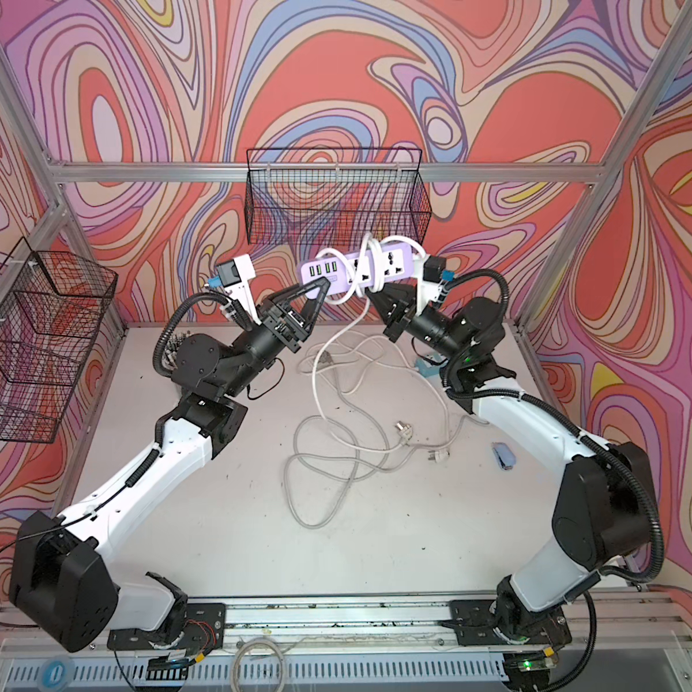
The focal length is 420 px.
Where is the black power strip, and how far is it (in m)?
(351, 426), 1.012 m
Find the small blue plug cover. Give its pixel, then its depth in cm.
(503, 455), 93.4 cm
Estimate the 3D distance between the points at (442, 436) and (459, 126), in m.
0.67
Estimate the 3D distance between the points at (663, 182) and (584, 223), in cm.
21.2
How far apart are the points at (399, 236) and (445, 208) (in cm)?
50.0
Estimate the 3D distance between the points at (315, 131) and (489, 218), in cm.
47.1
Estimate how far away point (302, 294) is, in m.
0.56
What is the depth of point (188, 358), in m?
0.51
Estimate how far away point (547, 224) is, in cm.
103.0
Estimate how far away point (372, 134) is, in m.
0.89
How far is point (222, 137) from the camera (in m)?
0.88
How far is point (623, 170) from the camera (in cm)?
88.8
